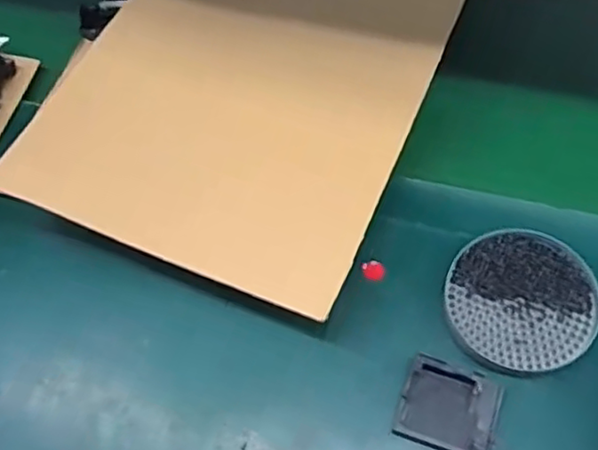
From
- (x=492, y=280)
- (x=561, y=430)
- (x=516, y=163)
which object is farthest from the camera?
(x=516, y=163)

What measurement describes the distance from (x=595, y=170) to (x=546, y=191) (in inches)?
1.85

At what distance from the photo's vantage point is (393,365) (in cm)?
49.4

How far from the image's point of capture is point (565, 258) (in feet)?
1.662

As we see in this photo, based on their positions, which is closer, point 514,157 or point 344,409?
point 344,409

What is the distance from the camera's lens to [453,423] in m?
0.466

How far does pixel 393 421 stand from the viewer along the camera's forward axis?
471mm

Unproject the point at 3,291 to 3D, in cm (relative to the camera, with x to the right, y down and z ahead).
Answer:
(-26.1, 5.8, 56.1)

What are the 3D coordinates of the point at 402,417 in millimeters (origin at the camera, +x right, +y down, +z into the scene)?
(77, 142, 470)

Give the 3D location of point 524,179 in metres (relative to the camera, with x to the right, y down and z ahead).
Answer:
(0.197, -0.040, 0.559)

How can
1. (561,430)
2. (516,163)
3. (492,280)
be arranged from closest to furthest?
(561,430) → (492,280) → (516,163)

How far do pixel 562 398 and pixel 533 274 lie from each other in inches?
3.79

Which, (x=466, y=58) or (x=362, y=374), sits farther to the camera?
(x=466, y=58)

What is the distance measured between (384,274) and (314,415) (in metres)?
0.129

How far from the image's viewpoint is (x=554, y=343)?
482 mm

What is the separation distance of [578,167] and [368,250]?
198mm

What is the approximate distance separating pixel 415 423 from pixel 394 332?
0.241 ft

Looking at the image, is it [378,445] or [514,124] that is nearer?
[378,445]

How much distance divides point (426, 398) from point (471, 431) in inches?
1.54

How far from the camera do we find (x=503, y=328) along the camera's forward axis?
491mm

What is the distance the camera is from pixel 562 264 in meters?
0.505

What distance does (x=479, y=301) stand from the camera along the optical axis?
1.643ft

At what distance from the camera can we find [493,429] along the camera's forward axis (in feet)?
1.515
